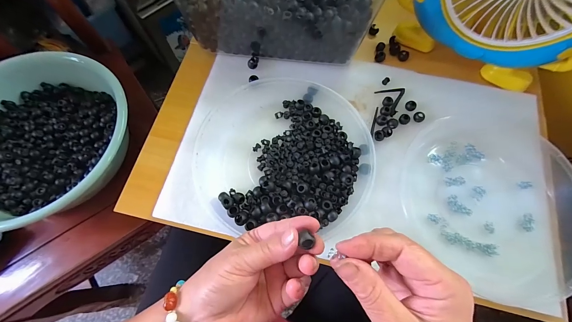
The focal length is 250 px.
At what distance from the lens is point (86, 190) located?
374 millimetres

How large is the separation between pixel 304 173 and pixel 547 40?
1.289 feet

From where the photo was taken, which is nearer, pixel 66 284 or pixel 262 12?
pixel 262 12

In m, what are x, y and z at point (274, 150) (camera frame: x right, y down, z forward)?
(-0.016, -0.015, 0.362)

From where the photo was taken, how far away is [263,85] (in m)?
0.404

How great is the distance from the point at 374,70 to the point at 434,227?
262 millimetres

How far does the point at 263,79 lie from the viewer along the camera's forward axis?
40.9cm

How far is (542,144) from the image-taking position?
0.390 meters

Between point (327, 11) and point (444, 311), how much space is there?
0.367m

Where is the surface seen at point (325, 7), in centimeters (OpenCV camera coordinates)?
(5.6, -21.7, 36.0)

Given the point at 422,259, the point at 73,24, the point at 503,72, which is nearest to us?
the point at 422,259

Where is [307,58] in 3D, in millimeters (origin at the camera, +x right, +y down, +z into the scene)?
(36, -172, 429)

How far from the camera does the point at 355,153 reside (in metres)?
0.349

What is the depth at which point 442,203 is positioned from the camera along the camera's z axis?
0.347m

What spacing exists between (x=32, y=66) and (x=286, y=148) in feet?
1.677

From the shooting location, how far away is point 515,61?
39.9 centimetres

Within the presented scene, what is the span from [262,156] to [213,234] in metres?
0.122

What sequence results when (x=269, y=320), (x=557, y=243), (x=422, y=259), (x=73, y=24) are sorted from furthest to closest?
(x=73, y=24) → (x=557, y=243) → (x=269, y=320) → (x=422, y=259)

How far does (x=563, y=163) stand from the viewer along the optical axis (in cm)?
34.5

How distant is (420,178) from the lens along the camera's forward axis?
36.1 cm

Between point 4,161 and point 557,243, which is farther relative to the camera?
point 4,161

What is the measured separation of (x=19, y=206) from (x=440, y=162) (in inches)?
25.55

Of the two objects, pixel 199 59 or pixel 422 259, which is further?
pixel 199 59
